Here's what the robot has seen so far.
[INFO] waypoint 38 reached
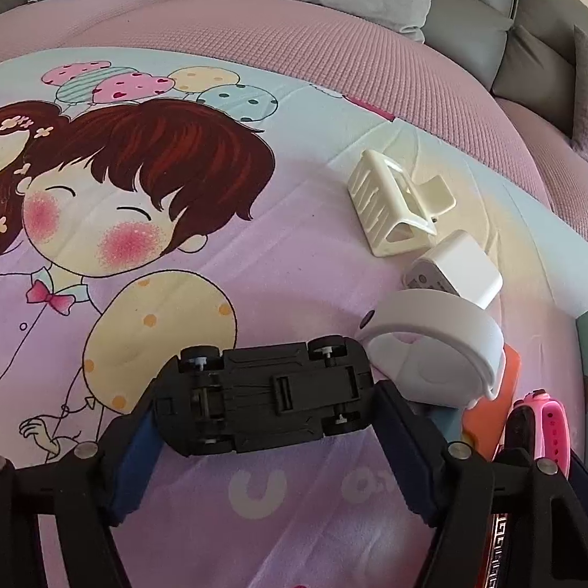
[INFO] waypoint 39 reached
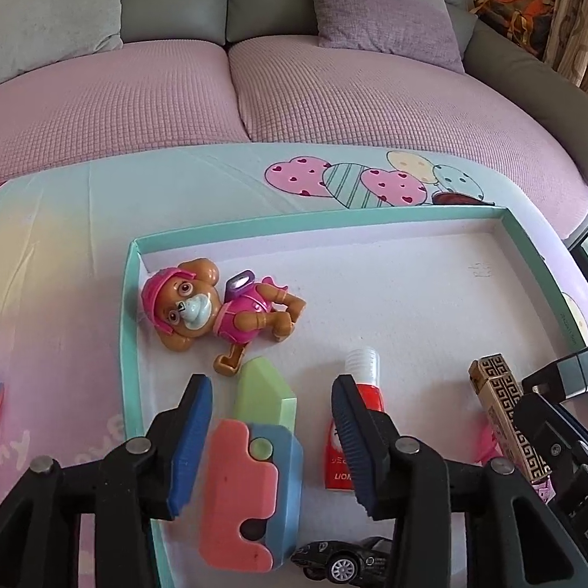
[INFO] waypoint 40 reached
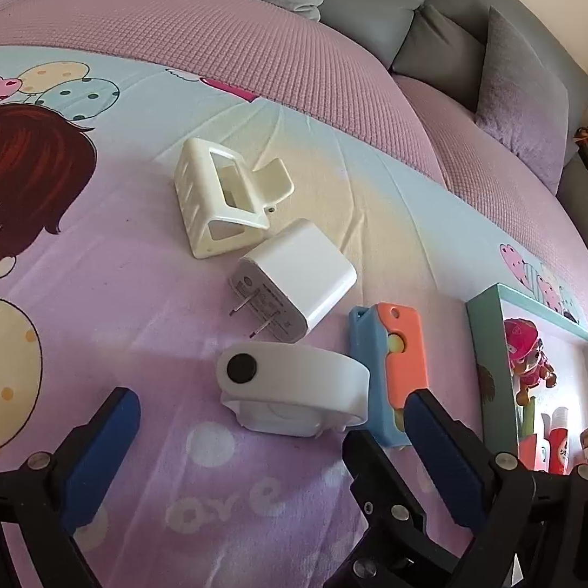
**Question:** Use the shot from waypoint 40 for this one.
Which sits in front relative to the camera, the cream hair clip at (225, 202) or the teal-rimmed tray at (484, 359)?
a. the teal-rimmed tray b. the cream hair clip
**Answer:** b

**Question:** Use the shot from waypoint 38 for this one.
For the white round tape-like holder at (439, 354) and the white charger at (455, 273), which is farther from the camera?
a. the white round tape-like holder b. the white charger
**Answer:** b

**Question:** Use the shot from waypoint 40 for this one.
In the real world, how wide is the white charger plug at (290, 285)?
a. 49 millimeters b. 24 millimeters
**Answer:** a

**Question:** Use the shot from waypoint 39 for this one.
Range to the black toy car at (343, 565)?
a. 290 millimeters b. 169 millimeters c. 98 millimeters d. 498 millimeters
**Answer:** c

